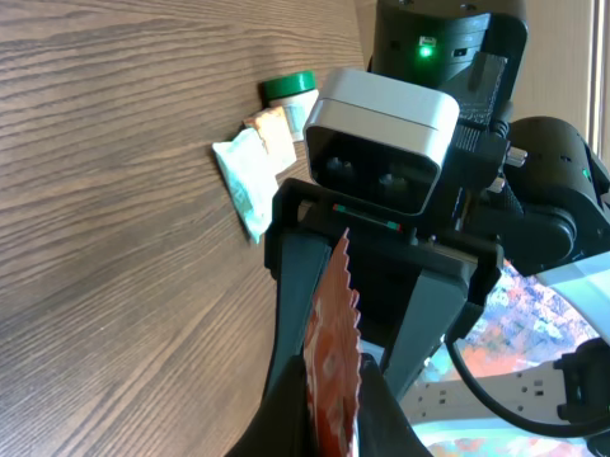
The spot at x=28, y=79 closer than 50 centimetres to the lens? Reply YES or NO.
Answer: YES
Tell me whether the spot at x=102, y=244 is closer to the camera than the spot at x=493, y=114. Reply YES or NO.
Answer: NO
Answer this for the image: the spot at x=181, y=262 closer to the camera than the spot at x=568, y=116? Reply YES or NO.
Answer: YES
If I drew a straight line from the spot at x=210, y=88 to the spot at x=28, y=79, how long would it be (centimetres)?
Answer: It comes to 19.2 centimetres.
